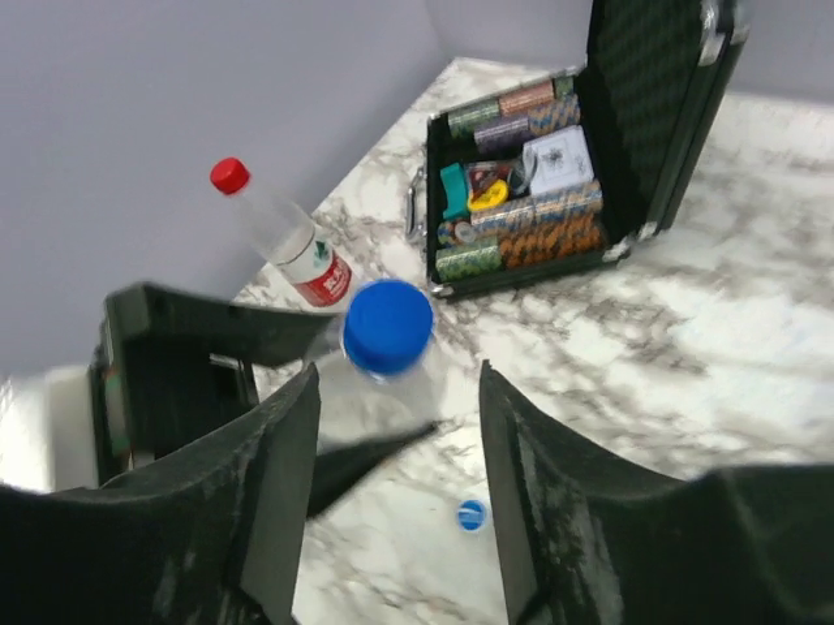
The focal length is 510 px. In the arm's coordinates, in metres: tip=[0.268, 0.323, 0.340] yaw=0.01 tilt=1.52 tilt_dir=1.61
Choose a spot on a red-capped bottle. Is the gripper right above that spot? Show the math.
Red-capped bottle: at (280, 235)
Where the gripper would land: (564, 573)
Offset right in the picture ~ -0.194 m
Offset up in the picture ~ 0.281 m
Picture right, in the arm's axes = (cos(yaw), sin(yaw)) = (cos(0.01), sin(0.01)) = (1.000, 0.010)
Picture up, in the arm's axes = (-sin(yaw), cos(yaw)) = (-0.010, 1.000)
Move = offset right * picture right + offset up * picture up = -0.194 * (1.000, 0.010) + 0.281 * (-0.010, 1.000) = (-0.197, 0.279) m
New position = tip + move = (0.268, 0.323) + (-0.197, 0.279) = (0.071, 0.602) m
Distance to move = sqrt((-0.197)**2 + 0.279**2) = 0.342 m
Lined up (within 0.02 m)? 0.342 >= 0.02, so no
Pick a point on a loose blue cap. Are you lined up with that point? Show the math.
Loose blue cap: at (471, 514)
Where the gripper would land: (564, 573)
Offset right in the picture ~ -0.066 m
Offset up in the picture ~ 0.047 m
Picture right, in the arm's axes = (cos(yaw), sin(yaw)) = (cos(0.01), sin(0.01)) = (1.000, 0.010)
Picture up, in the arm's axes = (-sin(yaw), cos(yaw)) = (-0.010, 1.000)
Move = offset right * picture right + offset up * picture up = -0.066 * (1.000, 0.010) + 0.047 * (-0.010, 1.000) = (-0.066, 0.046) m
New position = tip + move = (0.268, 0.323) + (-0.066, 0.046) = (0.202, 0.369) m
Distance to move = sqrt((-0.066)**2 + 0.046**2) = 0.080 m
Lined up (within 0.02 m)? 0.080 >= 0.02, so no
